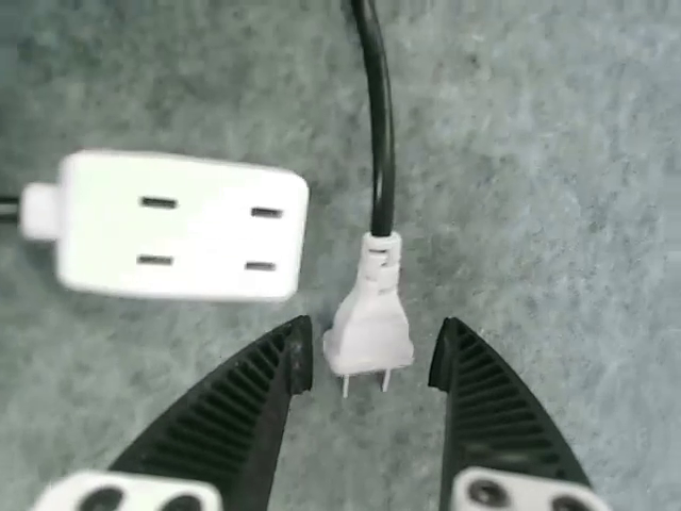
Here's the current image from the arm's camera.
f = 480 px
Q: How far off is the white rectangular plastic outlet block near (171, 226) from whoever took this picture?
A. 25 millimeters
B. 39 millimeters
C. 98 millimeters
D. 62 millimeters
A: C
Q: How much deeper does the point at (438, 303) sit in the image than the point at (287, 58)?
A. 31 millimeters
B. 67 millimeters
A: A
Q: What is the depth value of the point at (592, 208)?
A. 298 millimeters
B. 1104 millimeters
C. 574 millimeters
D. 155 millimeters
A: D
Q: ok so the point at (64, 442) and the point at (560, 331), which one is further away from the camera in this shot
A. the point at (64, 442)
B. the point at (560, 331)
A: B
